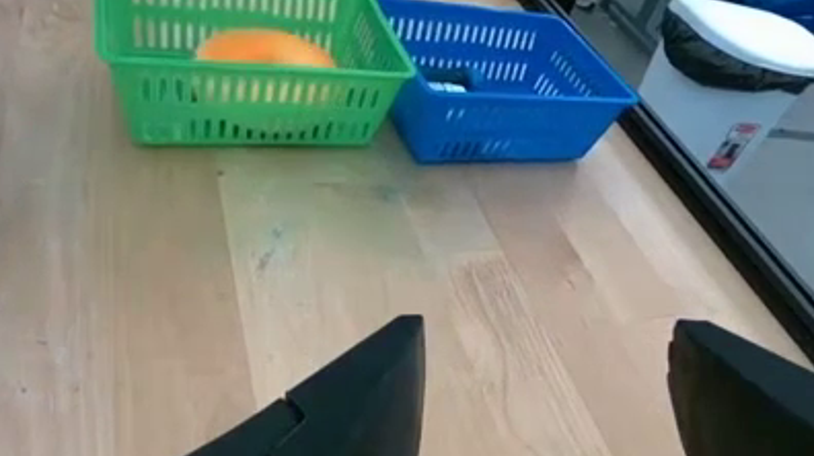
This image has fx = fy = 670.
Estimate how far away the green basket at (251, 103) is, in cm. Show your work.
Physical size: about 15.3 cm
Edge pixels: (95, 49), (401, 49)
Size in the image = 401 - 95 = 306 px
Depth = focal length * physical size / size in the image = 670 * 15.3 / 306 = 33.5 cm
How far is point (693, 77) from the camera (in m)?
1.610
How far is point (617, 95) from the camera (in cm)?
44.1
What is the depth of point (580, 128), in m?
0.421
